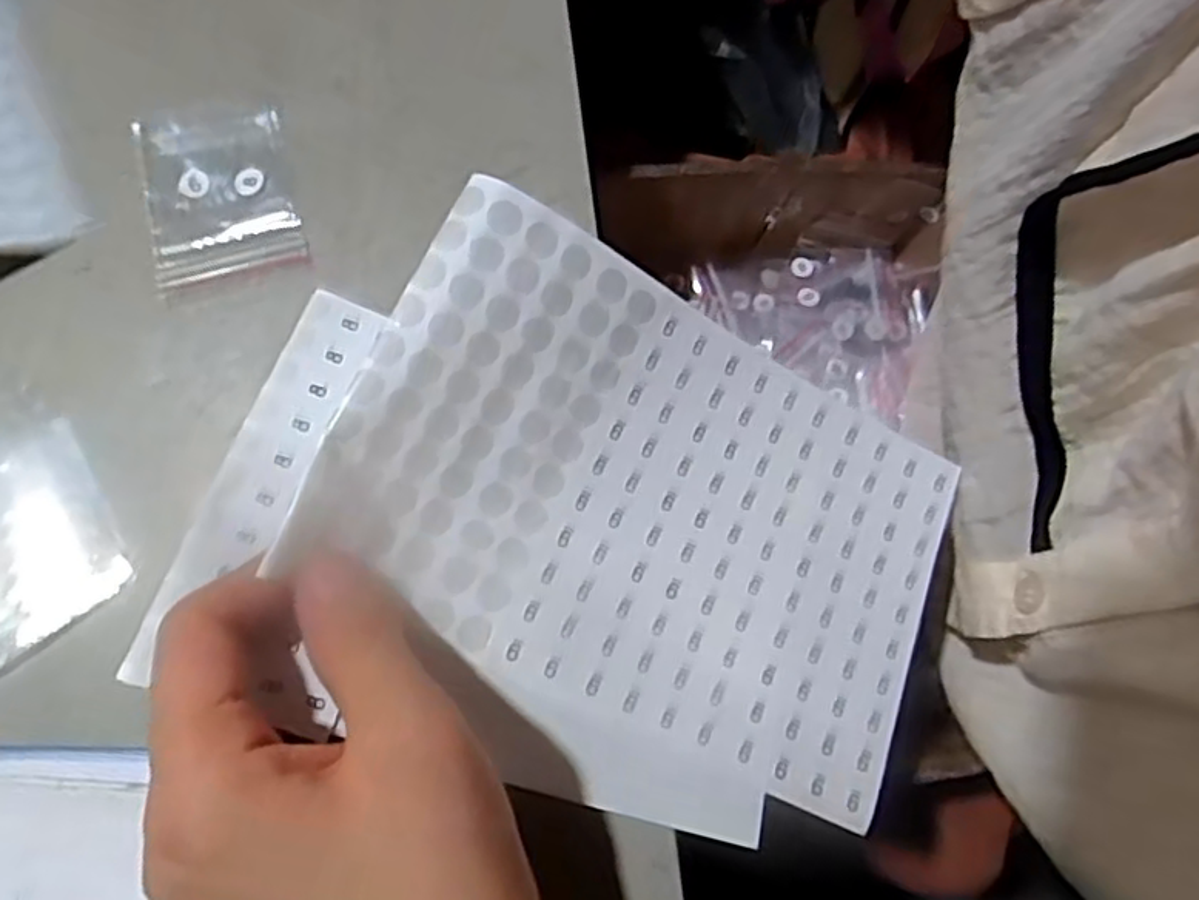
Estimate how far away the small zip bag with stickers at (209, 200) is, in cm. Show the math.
Edge pixels: (198, 110), (235, 275)
Real span ≈ 5.6 cm
Apparent span = sqrt((235 - 198)^2 + (275 - 110)^2) = 169 px
Focal length ≈ 900 px
Distance = focal length * real span / apparent span = 900 * 5.6 / 169 = 29.8 cm
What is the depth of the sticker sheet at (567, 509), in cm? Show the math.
Edge pixels: (336, 416), (895, 748)
Real span ≈ 19.4 cm
Apparent span = sqrt((895 - 336)^2 + (748 - 416)^2) = 650 px
Distance = focal length * real span / apparent span = 900 * 19.4 / 650 = 26.9 cm
